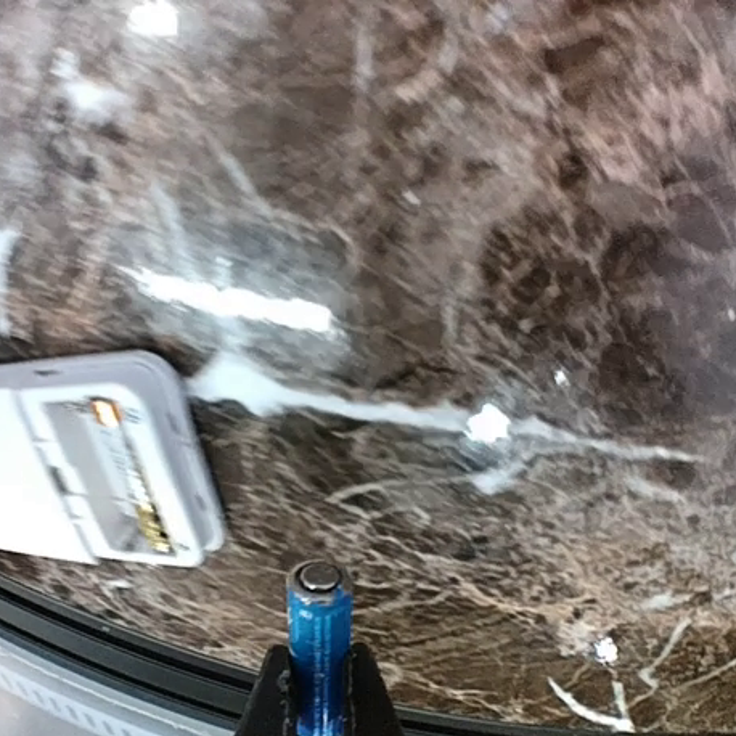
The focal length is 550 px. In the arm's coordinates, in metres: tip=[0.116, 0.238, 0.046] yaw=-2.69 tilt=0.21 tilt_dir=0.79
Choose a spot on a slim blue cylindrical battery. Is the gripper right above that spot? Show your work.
Slim blue cylindrical battery: at (318, 585)
Going straight down, the gripper lands at: (318, 666)
Error right in the image ≈ 0.000 m
Error up in the image ≈ 0.025 m
Image right, in the arm's axes = (cos(yaw), sin(yaw)) = (cos(-2.69), sin(-2.69)) = (-0.900, -0.436)
Image up, in the arm's axes = (-sin(yaw), cos(yaw)) = (0.436, -0.900)
Move = error right × image right + error up × image up = 0.000 × (-0.900, -0.436) + 0.025 × (0.436, -0.900) = (0.011, -0.023) m
Target = tip + move = (0.116, 0.238) + (0.011, -0.023) = (0.127, 0.215) m
Distance to move = √(0.011² + (-0.023)²) = 0.025 m
Lined up (within 0.02 m)? 0.025 ≥ 0.02, so no
